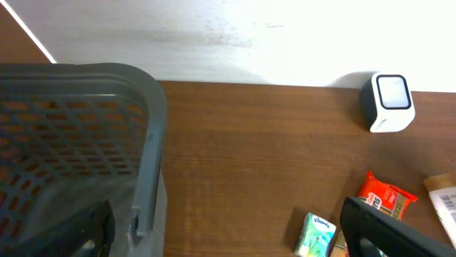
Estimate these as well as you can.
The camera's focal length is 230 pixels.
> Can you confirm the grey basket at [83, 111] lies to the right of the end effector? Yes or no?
no
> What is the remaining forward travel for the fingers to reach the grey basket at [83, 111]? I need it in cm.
18.9 cm
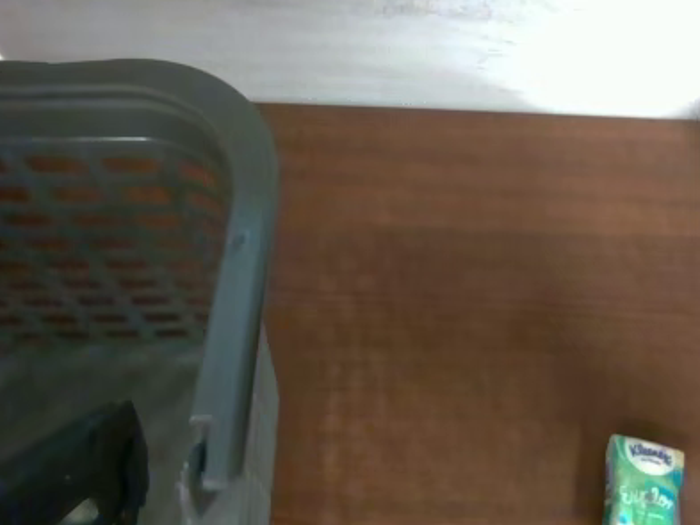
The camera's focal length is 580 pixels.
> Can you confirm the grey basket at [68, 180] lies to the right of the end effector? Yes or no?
no
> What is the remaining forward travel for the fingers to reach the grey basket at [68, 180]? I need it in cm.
19.0 cm
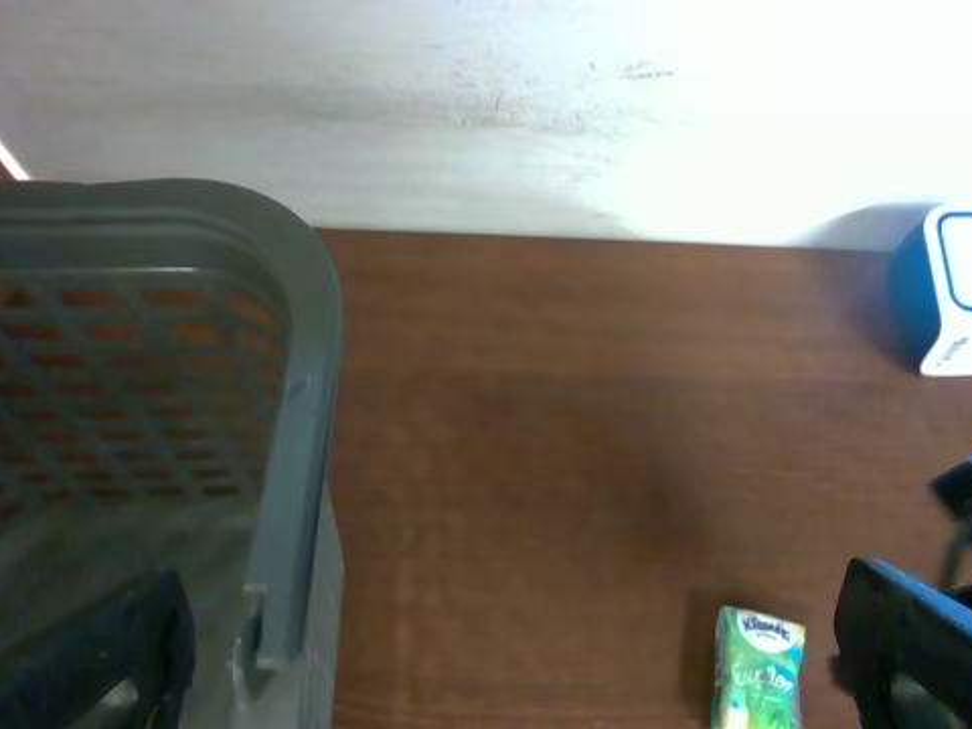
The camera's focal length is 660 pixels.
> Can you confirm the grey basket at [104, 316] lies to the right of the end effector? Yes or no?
no
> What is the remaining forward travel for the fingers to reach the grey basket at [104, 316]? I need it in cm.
19.0 cm
